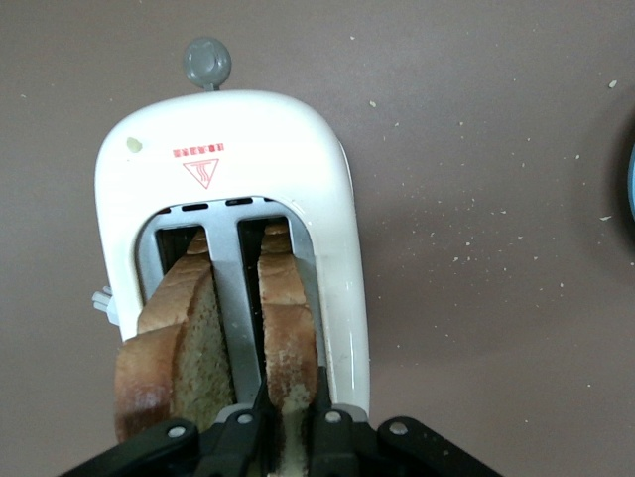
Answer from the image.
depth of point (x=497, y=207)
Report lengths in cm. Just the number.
33.6
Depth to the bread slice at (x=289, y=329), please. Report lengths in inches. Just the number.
5.2
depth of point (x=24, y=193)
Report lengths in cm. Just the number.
34.8
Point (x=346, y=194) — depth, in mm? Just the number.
187
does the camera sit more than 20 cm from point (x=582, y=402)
yes
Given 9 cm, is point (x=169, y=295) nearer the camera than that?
no
